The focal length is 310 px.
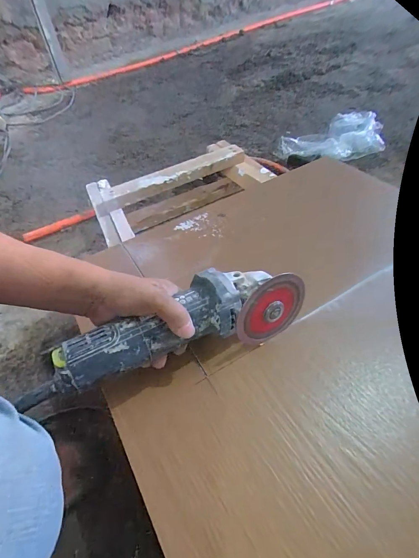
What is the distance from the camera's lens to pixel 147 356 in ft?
1.07

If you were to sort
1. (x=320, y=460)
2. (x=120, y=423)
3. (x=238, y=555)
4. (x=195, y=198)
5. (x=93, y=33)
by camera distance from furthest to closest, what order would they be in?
(x=93, y=33) → (x=195, y=198) → (x=120, y=423) → (x=320, y=460) → (x=238, y=555)

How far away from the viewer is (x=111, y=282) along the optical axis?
0.33 meters

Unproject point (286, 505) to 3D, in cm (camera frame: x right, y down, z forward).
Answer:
(7.0, 20.4, 28.2)

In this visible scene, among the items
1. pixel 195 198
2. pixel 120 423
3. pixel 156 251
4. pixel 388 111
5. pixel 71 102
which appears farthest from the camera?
pixel 71 102

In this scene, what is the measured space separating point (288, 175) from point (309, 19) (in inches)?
62.54

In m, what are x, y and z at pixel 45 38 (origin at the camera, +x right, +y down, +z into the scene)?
(-0.666, -0.976, 1.269)

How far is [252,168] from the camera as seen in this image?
753 millimetres

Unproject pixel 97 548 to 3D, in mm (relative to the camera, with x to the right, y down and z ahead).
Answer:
(-144, 347, 402)

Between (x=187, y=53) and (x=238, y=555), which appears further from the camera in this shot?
(x=187, y=53)

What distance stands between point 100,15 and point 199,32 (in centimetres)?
64.1

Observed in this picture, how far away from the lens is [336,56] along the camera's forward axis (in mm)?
1334

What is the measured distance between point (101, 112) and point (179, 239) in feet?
3.18

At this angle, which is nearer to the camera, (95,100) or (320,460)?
(320,460)

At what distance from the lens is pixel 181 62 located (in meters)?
1.44

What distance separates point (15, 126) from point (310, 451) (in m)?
1.41

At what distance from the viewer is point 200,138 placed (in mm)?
1046

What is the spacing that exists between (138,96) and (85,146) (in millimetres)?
406

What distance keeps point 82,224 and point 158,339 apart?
0.56 meters

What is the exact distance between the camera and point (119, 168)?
94.7 cm

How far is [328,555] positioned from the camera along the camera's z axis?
0.26 meters

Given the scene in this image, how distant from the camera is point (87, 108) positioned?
1232mm

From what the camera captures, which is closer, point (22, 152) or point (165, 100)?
point (22, 152)
